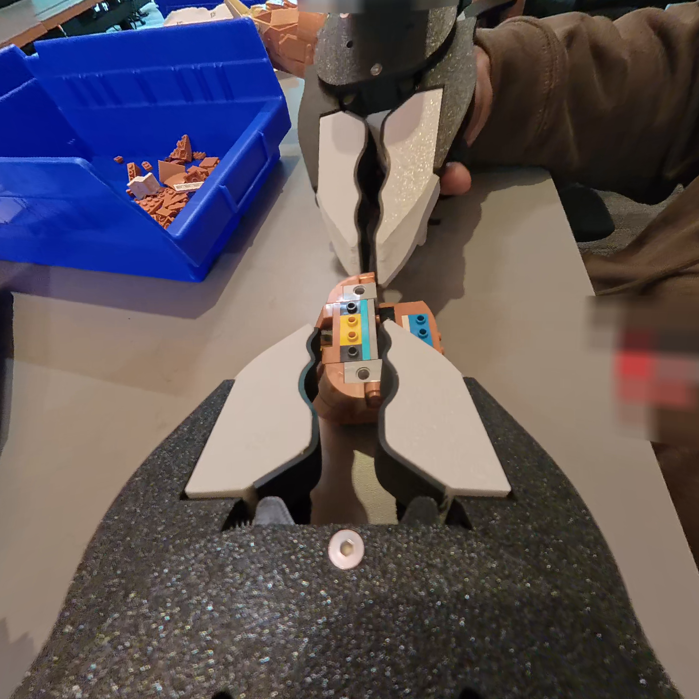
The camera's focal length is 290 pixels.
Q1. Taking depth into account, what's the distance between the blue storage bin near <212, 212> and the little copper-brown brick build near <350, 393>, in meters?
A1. Approx. 0.181m.

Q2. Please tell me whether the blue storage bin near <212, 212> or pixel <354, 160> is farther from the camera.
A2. The blue storage bin near <212, 212>.

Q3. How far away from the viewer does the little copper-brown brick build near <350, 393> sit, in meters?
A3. Approx. 0.117m.

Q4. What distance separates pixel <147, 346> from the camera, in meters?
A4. Approx. 0.212m.

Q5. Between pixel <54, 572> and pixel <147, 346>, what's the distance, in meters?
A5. Approx. 0.131m.

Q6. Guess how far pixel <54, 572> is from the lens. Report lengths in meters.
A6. Approx. 0.146m.

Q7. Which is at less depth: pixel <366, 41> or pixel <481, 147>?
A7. Pixel <366, 41>.

